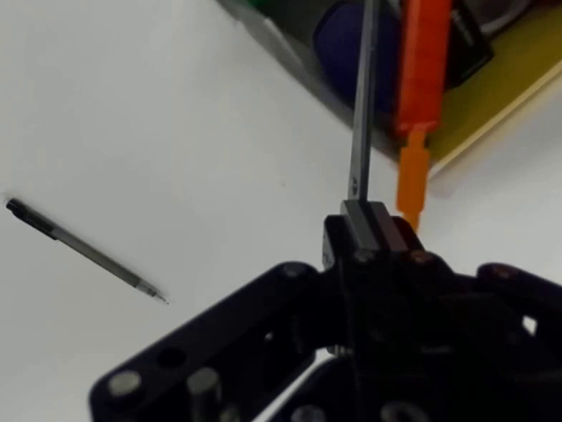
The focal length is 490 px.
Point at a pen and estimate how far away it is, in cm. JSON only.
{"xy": [86, 250], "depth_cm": 39.9}
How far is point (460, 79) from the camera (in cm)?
27.0
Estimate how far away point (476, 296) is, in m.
0.10
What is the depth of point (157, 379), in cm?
8.6
